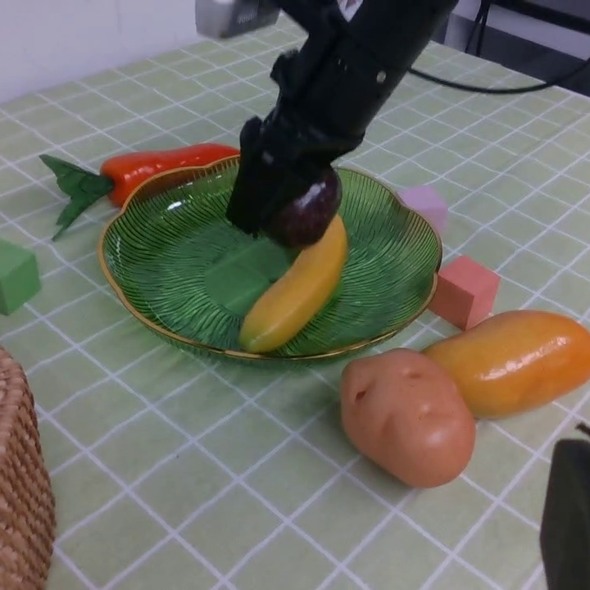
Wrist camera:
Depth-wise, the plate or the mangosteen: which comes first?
The mangosteen.
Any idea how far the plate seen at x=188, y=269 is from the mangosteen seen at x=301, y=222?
124 mm.
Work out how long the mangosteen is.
56 mm.
